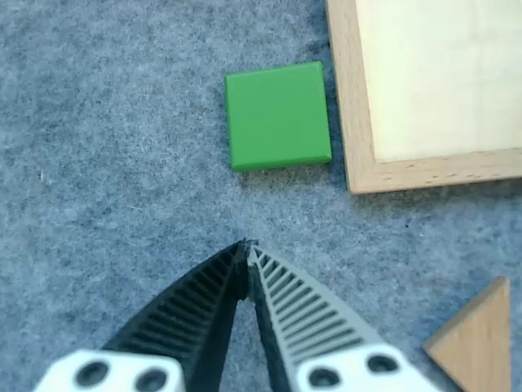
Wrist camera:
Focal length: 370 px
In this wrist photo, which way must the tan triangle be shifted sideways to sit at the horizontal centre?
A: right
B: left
B: left
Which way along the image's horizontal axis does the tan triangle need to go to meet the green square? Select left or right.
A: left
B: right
A: left
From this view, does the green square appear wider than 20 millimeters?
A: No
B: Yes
B: Yes
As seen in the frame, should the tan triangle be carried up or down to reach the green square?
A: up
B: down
A: up
